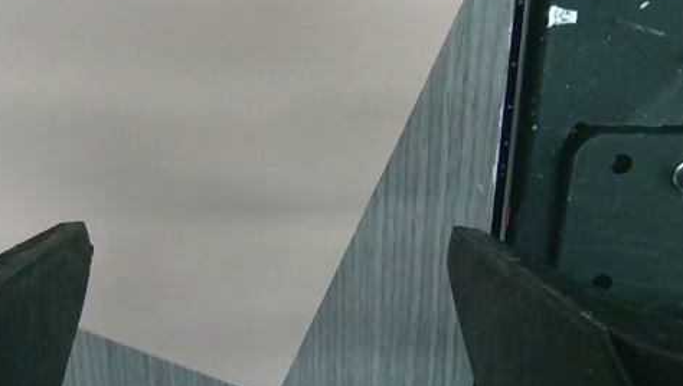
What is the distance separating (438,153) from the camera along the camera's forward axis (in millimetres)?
205

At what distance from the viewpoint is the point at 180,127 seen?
19.9cm

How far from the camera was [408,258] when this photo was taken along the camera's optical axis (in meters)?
0.22

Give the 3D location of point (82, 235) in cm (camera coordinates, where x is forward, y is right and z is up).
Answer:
(14.2, -6.1, -1.0)

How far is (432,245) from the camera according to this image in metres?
0.22

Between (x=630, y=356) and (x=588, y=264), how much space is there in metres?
0.14

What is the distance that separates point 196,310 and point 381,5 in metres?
0.12

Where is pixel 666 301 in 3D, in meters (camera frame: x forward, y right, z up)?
(0.215, 0.105, -0.035)

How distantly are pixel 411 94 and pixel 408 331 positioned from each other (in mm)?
85

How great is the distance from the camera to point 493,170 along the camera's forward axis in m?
0.21

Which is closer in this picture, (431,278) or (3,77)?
(3,77)

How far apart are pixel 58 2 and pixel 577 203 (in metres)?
0.18

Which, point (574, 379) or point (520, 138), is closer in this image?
point (574, 379)

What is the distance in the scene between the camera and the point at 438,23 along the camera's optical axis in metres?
0.19

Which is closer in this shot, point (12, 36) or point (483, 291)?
point (483, 291)

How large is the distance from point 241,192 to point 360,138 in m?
0.04

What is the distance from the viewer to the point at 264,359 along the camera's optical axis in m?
0.23

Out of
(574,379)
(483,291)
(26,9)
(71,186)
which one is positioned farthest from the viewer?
(71,186)

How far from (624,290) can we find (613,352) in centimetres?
14.4

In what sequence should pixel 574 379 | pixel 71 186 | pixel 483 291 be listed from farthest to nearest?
pixel 71 186
pixel 483 291
pixel 574 379

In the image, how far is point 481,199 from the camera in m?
0.21

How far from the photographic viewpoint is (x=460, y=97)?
200 millimetres

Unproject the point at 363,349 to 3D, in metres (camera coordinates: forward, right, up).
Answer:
(0.229, 0.007, -0.056)
